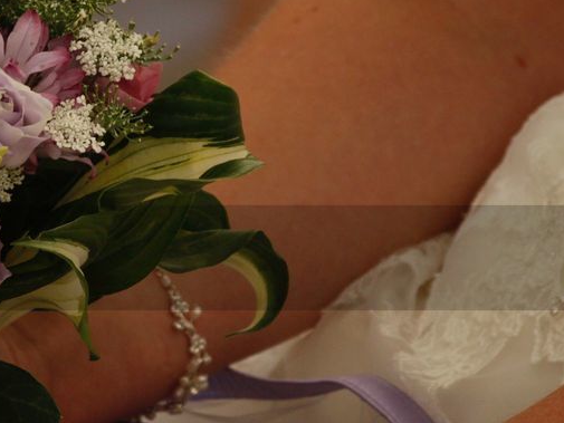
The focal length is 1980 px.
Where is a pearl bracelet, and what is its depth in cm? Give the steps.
Location: (194, 351)
Opposite edges: (172, 278), (182, 411)
Apparent span = sqrt((182 - 172)^2 + (411 - 278)^2) = 133 px
Actual span: about 5.0 cm
Depth = focal length * actual span / apparent span = 1980 * 5.0 / 133 = 74.4 cm
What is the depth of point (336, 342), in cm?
75.8
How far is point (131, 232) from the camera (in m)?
0.557
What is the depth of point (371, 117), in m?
0.770
